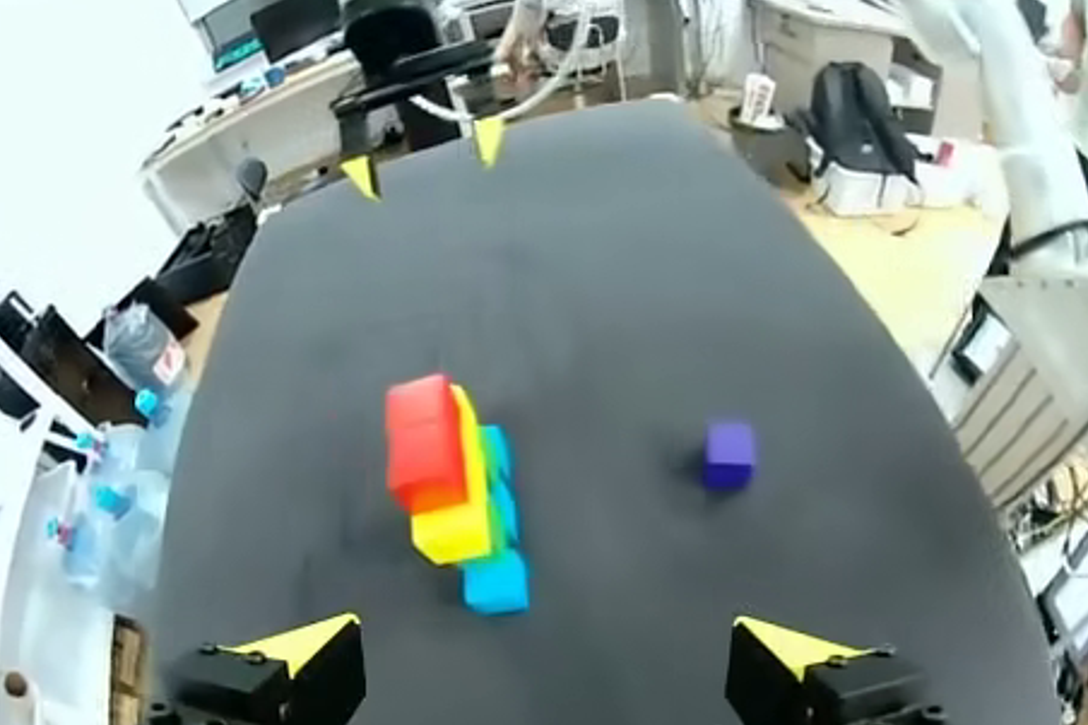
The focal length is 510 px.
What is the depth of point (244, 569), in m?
0.35
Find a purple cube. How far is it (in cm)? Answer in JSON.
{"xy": [730, 439], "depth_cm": 29.8}
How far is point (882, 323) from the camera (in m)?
0.36
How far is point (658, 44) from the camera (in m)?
2.20
